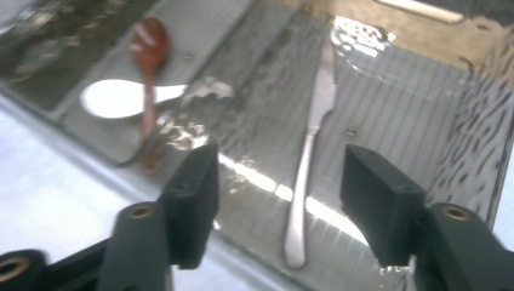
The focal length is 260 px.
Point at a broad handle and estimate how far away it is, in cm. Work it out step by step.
Location: (295, 235)
Opposite edges: (293, 267), (302, 153)
Size in pixels = sqrt((302 - 293)**2 + (267 - 153)**2) = 114 px
Physical size ~ 9.0 cm
Depth = focal length * physical size / size in pixels = 260 * 9.0 / 114 = 20.5 cm
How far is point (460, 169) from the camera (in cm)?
18.0
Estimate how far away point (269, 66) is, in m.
0.199
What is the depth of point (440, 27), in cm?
24.7
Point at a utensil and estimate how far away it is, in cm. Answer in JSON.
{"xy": [324, 93], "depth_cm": 25.0}
